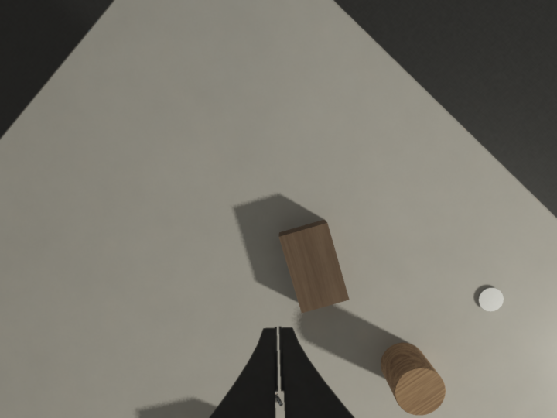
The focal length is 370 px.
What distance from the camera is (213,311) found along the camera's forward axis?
0.290m

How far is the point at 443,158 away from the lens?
0.275 meters

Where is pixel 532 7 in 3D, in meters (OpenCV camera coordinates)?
(0.703, -0.557, 1.012)

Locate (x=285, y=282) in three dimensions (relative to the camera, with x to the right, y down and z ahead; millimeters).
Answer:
(6, 58, 287)

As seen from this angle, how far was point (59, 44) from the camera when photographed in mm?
1041

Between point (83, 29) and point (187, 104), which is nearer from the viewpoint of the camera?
point (187, 104)

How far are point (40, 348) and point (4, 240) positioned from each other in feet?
0.300

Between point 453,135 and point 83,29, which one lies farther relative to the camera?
point 83,29

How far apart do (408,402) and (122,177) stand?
26.4cm

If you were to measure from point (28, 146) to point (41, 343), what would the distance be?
156 millimetres

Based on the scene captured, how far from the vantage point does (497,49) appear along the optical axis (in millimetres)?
1025

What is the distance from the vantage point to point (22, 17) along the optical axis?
103.5 centimetres

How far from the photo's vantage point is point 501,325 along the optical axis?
28.8 cm

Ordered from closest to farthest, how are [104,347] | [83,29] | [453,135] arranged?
1. [453,135]
2. [104,347]
3. [83,29]

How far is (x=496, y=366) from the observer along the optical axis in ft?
0.955

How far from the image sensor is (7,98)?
105.8 cm

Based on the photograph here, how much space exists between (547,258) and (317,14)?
254 mm
